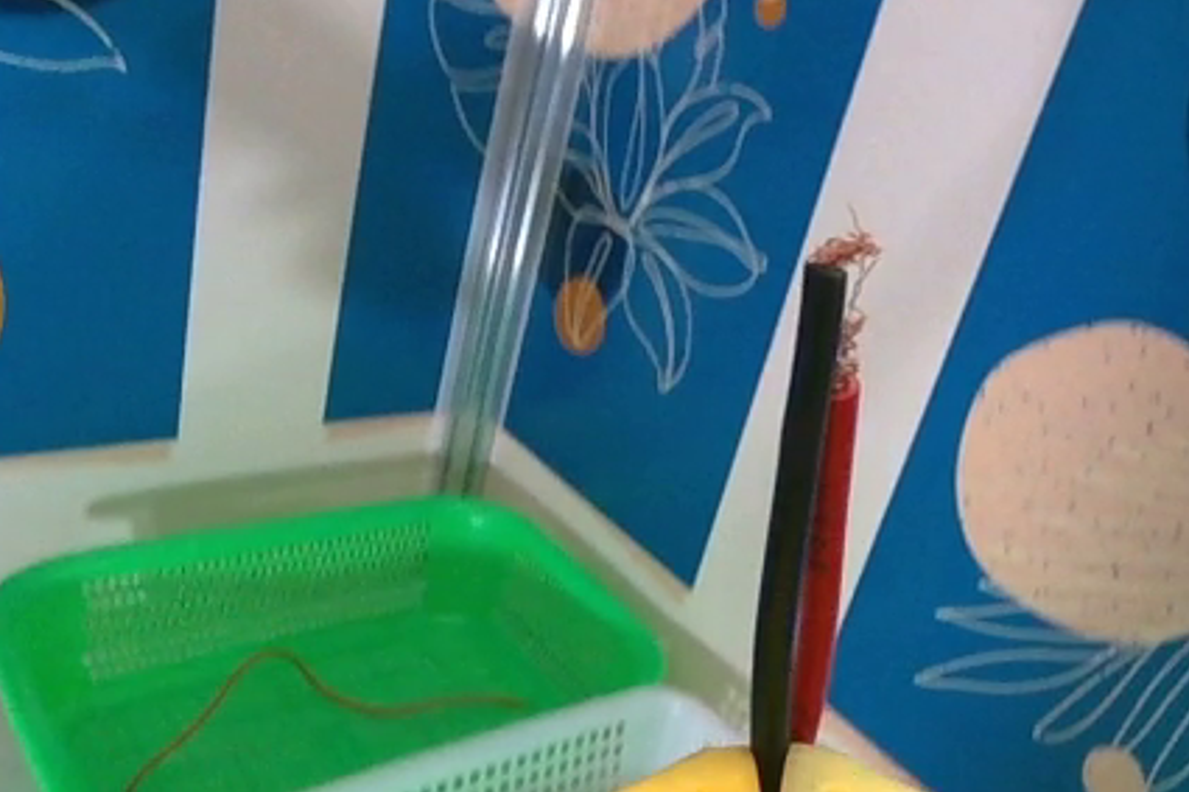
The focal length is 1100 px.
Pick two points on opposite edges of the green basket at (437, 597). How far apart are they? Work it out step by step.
Real span: about 37.1 cm
Opposite edges: (26, 749), (552, 543)
Span in pixels = sqrt((552 - 26)^2 + (749 - 543)^2) = 565 px
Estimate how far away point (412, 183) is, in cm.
81.1
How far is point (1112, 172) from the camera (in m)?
0.554
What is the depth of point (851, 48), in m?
0.656
